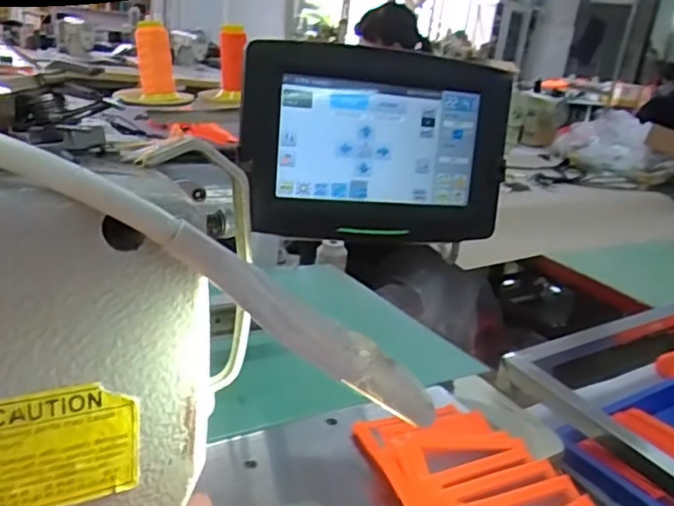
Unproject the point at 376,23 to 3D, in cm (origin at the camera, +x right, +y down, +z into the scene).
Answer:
(13.1, -75.4, 201.5)

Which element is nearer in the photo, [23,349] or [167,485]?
[23,349]

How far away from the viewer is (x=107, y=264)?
0.171m

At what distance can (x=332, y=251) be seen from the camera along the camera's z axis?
0.919 metres

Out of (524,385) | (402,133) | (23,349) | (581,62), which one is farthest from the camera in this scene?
(581,62)

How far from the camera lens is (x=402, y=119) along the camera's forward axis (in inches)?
17.68

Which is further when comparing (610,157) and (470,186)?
(610,157)

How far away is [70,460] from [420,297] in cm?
116.2

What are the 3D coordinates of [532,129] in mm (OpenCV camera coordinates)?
(725, -459, 2272)

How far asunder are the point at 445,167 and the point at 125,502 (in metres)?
0.346

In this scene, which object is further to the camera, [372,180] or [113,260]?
[372,180]

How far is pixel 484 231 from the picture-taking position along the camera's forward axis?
496 millimetres

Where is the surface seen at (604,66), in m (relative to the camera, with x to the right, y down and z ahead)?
(1.041, -0.726, 2.390)

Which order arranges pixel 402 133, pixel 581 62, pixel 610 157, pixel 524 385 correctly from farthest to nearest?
pixel 581 62
pixel 610 157
pixel 524 385
pixel 402 133

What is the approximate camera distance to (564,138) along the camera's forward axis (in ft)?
7.954

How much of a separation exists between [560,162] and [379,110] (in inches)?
70.03

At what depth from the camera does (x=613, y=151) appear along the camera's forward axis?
2.093 meters

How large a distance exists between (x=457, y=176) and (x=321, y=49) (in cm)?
14.1

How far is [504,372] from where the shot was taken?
81.5cm

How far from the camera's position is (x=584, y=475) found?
0.737 metres

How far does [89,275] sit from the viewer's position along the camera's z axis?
0.168 meters

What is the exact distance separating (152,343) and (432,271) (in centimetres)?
115.8

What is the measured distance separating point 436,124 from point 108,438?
34.8 centimetres
